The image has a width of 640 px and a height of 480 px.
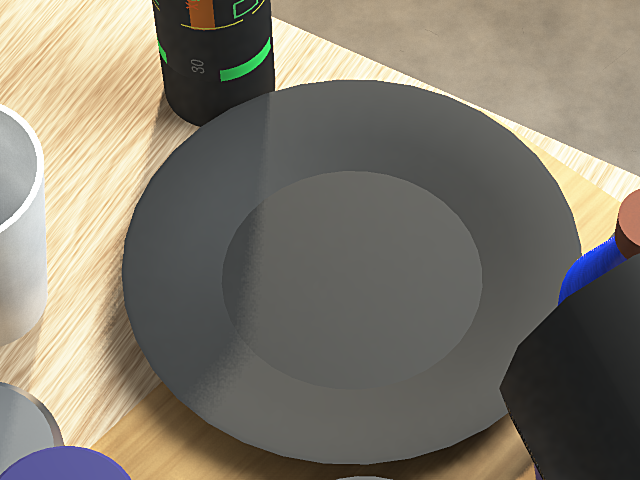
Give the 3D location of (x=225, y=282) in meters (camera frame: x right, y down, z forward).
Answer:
(-0.047, 0.021, 0.955)

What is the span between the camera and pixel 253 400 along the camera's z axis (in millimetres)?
907

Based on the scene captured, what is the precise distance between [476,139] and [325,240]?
95 mm

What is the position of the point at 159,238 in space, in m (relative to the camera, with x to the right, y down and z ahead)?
(-0.080, -0.001, 0.957)

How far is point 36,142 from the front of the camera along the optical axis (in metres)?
0.880

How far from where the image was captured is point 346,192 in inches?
38.74

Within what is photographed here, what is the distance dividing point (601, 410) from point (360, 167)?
0.458m

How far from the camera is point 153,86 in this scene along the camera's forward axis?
1035 millimetres

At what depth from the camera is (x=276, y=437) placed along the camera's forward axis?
0.890 m

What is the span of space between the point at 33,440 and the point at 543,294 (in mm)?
255

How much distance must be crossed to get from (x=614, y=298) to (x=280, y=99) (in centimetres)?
46.8

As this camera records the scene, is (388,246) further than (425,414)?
Yes

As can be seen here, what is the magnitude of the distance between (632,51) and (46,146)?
1.244 metres

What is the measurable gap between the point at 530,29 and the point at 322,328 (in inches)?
50.42

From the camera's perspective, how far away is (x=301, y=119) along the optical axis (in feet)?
3.275

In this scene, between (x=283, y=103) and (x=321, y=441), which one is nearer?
(x=321, y=441)

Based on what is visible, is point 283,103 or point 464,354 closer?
point 464,354

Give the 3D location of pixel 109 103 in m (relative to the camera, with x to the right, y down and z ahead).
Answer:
(-0.113, -0.073, 1.029)

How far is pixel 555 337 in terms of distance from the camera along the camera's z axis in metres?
0.562

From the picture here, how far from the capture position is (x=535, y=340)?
22.34 inches

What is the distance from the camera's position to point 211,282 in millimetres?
953
